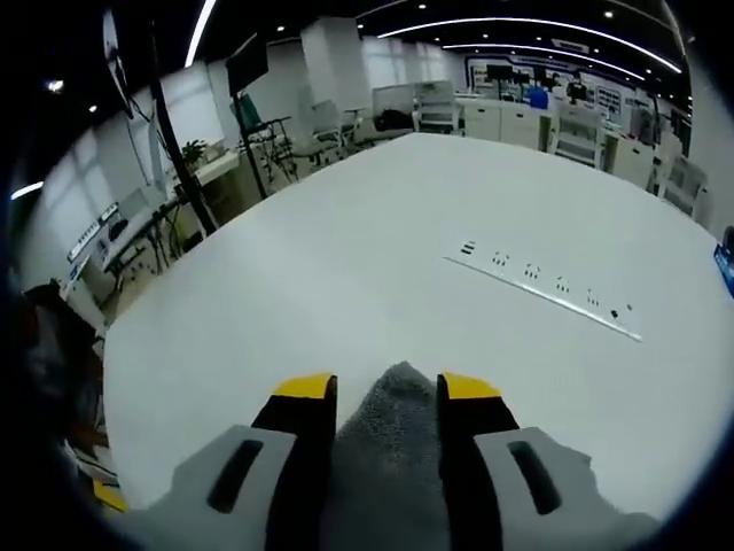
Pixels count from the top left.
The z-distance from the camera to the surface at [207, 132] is 2.80 metres.
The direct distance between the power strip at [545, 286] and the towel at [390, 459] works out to 0.23 metres.
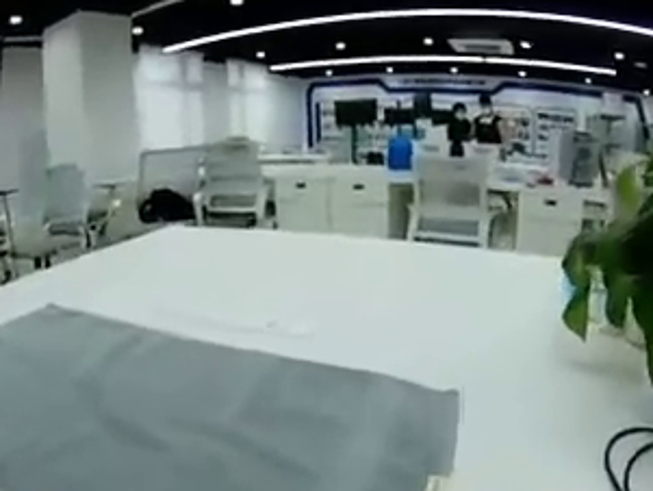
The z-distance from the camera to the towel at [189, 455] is 0.37 metres.
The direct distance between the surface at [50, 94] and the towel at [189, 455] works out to 4.95 metres.
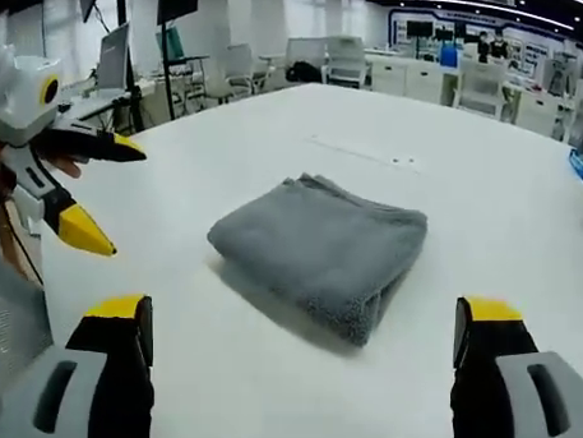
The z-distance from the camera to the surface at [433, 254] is 0.29 metres.
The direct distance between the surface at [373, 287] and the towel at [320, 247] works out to 0.07 metres.
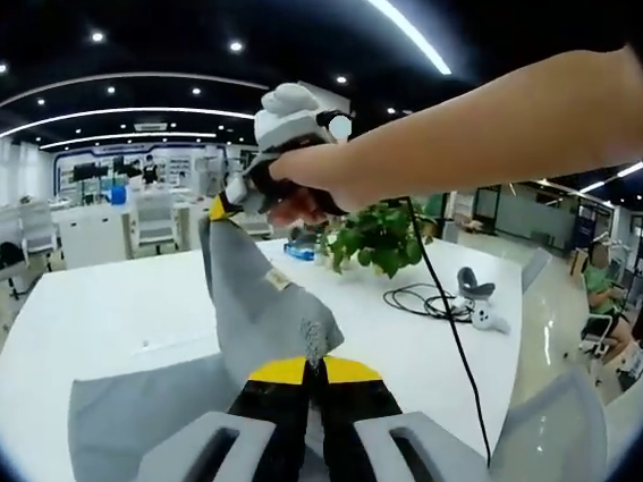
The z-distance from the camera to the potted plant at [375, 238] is 0.77 metres.
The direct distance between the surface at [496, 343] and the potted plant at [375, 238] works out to 0.50 metres.
